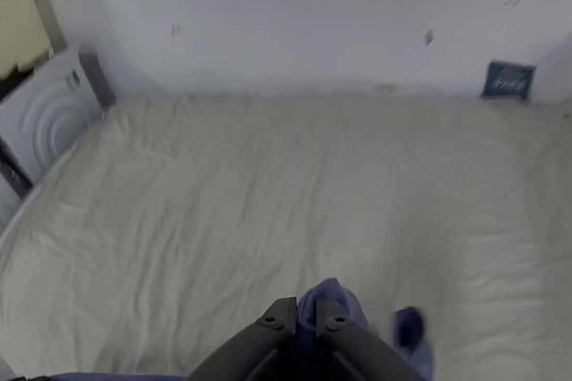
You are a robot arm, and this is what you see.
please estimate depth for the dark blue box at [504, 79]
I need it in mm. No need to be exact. 886 mm
